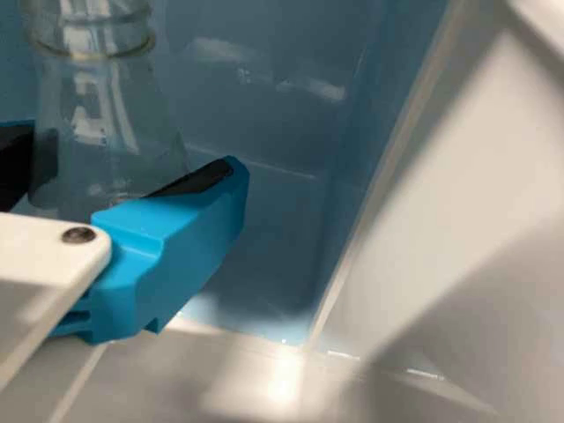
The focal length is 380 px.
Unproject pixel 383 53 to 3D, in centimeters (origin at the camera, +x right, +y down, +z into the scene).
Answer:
(4.5, -6.8, 16.5)

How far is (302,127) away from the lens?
0.240 m

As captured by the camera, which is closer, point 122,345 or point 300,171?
point 122,345

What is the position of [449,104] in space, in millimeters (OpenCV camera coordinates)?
(32, -20, 72)

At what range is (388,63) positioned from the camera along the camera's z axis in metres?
0.146

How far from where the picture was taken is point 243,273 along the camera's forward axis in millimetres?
197

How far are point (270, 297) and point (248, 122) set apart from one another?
115mm

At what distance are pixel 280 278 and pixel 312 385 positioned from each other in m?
0.059

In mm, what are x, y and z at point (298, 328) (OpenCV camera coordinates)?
(9, 54, 179)

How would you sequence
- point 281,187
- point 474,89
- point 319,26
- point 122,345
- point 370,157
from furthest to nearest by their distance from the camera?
1. point 281,187
2. point 319,26
3. point 122,345
4. point 370,157
5. point 474,89

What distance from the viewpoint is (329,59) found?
0.695 feet

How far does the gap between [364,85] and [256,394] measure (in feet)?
0.515

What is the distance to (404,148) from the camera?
3.70 inches

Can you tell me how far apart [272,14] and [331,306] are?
0.153 meters

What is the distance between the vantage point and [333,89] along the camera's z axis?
0.222 meters

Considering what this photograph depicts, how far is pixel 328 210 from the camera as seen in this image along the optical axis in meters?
0.223

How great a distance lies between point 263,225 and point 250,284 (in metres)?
0.042

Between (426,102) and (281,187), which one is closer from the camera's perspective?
(426,102)

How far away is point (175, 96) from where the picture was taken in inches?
9.50

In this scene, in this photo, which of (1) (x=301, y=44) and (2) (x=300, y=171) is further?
(2) (x=300, y=171)

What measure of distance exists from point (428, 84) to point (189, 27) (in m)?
0.170

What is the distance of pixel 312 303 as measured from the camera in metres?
0.187

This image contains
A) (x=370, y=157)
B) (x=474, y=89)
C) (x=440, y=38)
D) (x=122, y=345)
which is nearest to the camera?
(x=474, y=89)
